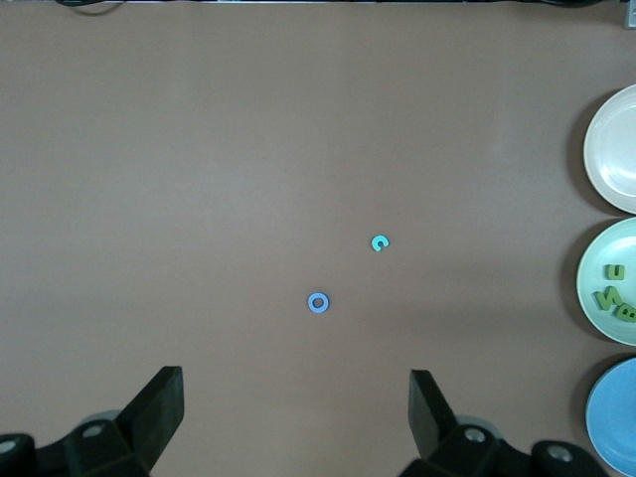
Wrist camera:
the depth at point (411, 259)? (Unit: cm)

61.7 cm

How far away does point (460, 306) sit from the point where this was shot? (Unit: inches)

24.3 in

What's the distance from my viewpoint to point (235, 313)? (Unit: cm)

63.6 cm

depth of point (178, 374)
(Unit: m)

0.144 m

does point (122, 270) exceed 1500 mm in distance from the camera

Nope

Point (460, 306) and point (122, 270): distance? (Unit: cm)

56.0 cm

